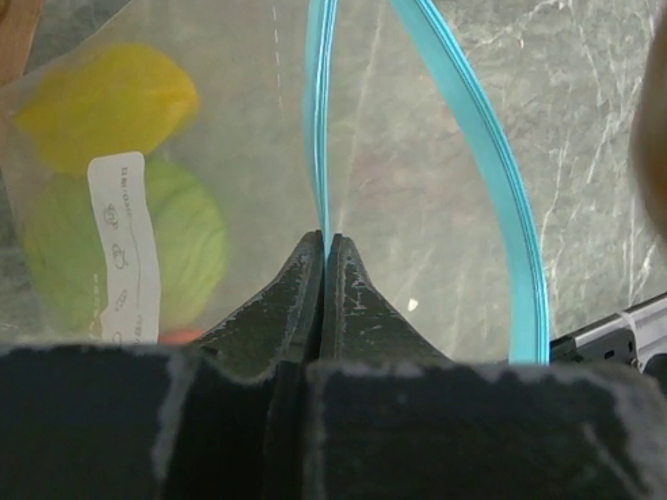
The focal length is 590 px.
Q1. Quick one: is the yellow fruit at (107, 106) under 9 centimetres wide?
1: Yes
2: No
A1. 1

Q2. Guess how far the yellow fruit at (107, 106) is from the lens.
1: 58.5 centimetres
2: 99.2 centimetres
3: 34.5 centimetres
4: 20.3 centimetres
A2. 3

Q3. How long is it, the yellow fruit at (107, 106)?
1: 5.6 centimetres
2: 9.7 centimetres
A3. 2

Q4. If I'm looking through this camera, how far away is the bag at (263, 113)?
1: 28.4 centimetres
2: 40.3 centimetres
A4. 2

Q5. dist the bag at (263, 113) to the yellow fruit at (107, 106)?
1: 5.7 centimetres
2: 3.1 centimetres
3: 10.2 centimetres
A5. 3

